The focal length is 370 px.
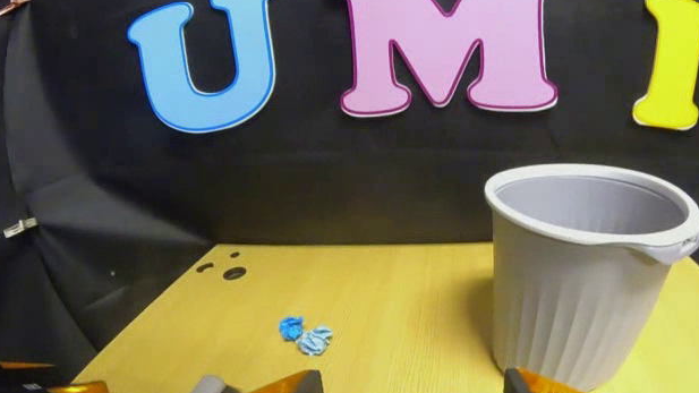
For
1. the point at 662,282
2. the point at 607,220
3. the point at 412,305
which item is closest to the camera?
the point at 662,282

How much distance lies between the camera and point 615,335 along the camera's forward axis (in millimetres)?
253

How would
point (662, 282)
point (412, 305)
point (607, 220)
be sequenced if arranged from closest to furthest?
point (662, 282)
point (607, 220)
point (412, 305)

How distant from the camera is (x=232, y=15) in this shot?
0.538 m

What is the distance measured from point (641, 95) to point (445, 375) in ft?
2.025

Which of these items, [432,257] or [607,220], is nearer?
[607,220]

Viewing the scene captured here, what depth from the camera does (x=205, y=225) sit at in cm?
80.4

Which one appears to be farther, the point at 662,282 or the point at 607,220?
the point at 607,220

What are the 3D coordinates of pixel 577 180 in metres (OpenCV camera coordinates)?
(0.284, -0.027, 0.392)

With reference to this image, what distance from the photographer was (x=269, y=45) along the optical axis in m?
0.561

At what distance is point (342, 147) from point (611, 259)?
496 mm

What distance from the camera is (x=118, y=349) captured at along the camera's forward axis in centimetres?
49.4

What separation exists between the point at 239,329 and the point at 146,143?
481 mm

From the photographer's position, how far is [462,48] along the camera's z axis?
50.9cm

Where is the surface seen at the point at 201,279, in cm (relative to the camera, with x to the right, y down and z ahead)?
(-32.7, 19.4, 72.2)

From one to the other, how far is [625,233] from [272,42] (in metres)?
0.624

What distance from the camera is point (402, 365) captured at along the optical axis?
41.9 centimetres

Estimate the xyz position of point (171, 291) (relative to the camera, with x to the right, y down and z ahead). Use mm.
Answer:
(-384, 216, 679)

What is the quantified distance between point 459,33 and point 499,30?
64 millimetres

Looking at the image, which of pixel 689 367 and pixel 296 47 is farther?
pixel 296 47

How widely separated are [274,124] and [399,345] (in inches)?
18.50

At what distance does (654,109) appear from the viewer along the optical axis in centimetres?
47.0

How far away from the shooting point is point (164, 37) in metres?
0.568
